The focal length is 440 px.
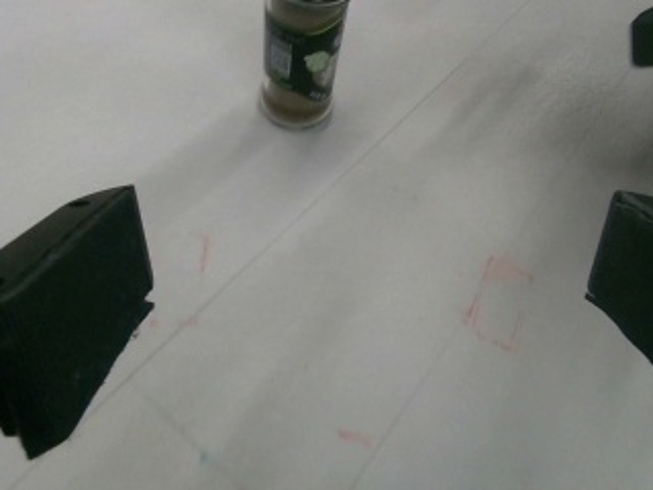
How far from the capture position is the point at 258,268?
204 mm

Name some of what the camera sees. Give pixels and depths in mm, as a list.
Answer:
- jar (305, 70): 210 mm

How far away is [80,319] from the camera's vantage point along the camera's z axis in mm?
70

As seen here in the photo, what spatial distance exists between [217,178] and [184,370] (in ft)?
0.312

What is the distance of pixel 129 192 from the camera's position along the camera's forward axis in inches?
3.26

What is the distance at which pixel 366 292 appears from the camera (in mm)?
205

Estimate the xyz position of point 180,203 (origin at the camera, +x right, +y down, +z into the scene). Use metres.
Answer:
(-0.070, -0.020, 0.215)

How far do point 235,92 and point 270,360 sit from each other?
6.03 inches

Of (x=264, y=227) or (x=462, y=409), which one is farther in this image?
(x=264, y=227)

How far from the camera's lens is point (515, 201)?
24.3 centimetres

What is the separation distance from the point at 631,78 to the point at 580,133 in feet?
0.280

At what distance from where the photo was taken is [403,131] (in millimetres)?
256

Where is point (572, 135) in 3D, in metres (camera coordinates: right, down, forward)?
(0.156, -0.069, 0.274)

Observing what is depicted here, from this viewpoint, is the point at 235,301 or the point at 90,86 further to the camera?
the point at 90,86

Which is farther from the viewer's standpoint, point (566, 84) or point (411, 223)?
point (566, 84)

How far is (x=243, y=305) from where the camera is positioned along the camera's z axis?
19.5 cm

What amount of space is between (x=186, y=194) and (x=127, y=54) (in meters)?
0.104

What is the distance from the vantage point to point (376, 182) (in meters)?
0.236
